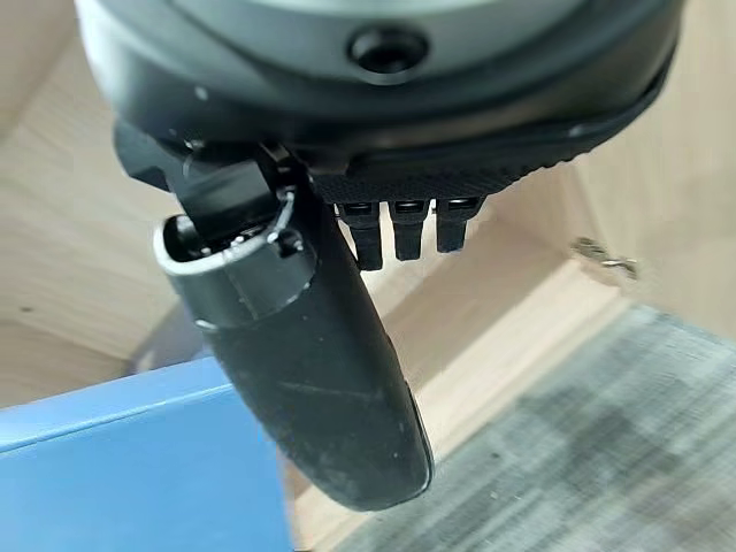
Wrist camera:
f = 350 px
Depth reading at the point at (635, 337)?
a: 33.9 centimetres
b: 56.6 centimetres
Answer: b
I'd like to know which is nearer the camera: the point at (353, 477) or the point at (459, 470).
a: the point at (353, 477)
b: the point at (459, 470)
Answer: a
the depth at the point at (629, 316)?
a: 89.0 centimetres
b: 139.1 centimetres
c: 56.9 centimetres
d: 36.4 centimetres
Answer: c
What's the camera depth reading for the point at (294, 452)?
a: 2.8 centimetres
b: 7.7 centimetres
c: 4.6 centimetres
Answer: b
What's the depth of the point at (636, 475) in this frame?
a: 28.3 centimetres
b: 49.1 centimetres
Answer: b
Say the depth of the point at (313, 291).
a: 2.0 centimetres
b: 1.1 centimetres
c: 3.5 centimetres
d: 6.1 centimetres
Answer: d
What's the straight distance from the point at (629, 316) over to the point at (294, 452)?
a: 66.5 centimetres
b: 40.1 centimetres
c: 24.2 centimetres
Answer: a
